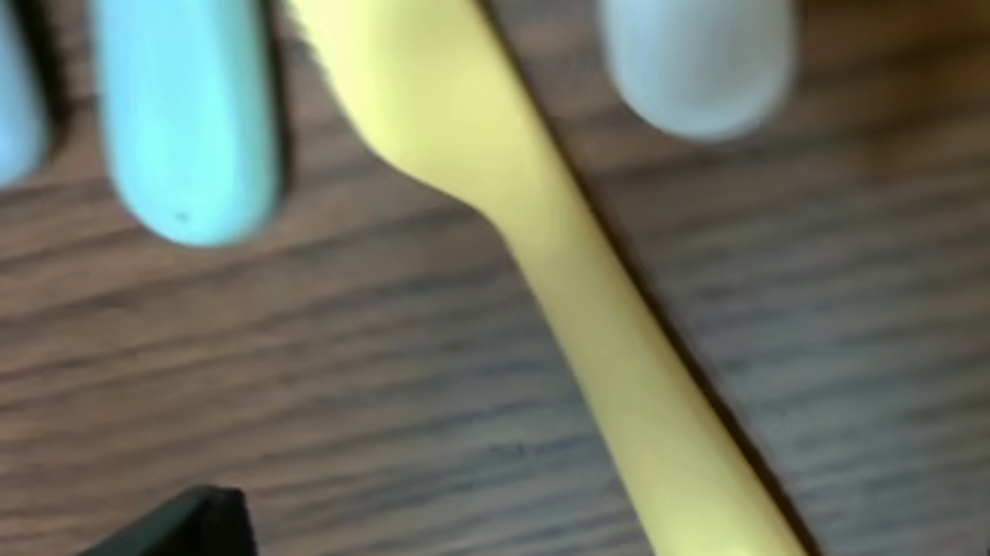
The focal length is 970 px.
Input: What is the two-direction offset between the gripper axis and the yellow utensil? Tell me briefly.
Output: 2.5 cm to the left and 3.3 cm up.
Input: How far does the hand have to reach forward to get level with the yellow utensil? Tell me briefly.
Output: Still 4.6 cm.
